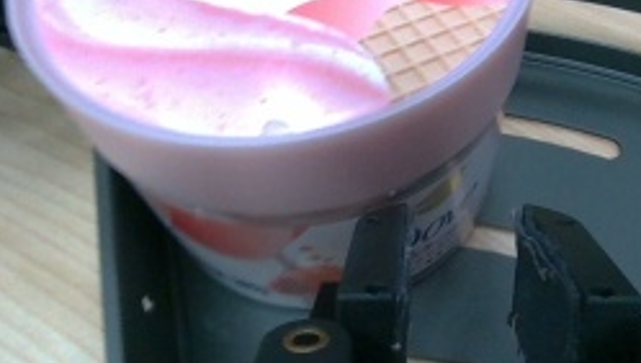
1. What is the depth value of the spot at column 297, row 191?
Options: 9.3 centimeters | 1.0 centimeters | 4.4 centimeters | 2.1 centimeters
9.3 centimeters
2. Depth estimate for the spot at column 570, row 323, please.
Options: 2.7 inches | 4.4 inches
2.7 inches
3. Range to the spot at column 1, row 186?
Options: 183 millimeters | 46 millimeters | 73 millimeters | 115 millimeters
183 millimeters
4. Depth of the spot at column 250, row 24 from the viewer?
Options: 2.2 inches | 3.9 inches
3.9 inches
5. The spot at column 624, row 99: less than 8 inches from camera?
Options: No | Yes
Yes
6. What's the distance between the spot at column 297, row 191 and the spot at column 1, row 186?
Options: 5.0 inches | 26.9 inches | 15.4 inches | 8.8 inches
5.0 inches
